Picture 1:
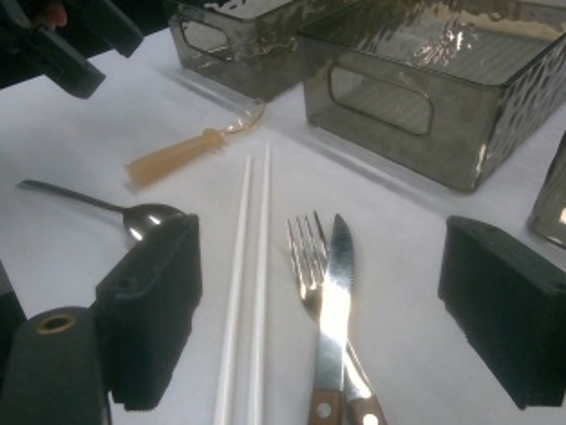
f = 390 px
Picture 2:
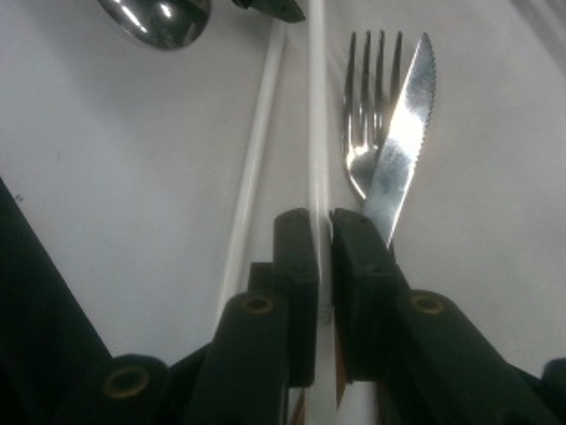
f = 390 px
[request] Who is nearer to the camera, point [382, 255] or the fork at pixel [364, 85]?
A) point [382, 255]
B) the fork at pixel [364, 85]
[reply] A)
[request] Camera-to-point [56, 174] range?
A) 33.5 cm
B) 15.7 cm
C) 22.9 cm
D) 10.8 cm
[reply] B)
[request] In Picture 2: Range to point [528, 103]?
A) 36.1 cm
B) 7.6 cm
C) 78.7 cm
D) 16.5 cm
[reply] D)
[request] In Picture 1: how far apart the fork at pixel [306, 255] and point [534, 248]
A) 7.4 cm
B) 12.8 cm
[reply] B)
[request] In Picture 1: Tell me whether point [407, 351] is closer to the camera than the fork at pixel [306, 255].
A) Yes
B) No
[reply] A)
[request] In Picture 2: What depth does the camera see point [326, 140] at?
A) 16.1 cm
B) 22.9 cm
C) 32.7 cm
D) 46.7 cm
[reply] A)
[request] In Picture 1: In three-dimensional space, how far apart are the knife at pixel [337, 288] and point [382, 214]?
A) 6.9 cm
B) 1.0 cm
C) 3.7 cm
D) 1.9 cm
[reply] A)
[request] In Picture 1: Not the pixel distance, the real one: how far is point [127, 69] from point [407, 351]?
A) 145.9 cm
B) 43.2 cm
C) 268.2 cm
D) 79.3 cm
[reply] B)
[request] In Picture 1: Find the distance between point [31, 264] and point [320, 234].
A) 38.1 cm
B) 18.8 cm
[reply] B)
